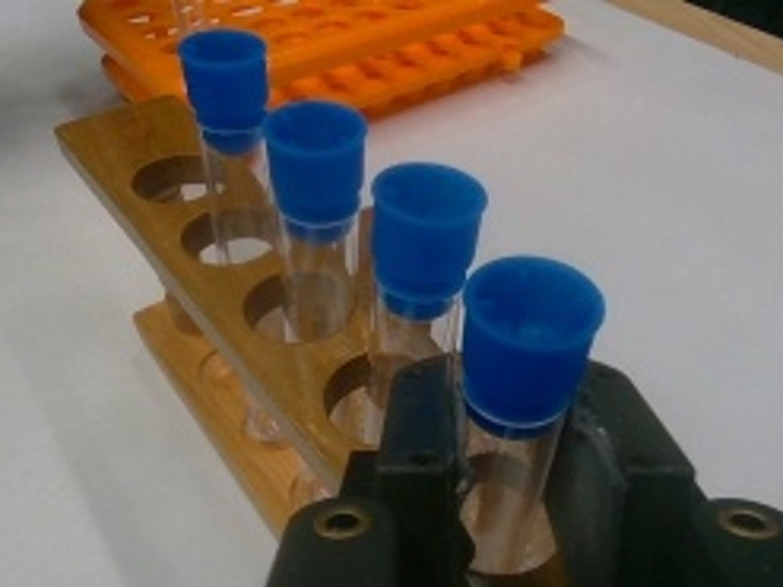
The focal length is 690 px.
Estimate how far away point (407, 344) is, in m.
0.098
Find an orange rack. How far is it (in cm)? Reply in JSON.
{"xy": [375, 55], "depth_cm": 33.7}
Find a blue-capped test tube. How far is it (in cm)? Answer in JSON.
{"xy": [505, 363], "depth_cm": 7.4}
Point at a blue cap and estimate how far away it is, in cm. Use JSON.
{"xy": [429, 198], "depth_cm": 8.6}
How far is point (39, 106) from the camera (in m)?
0.373
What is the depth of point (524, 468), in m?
0.086
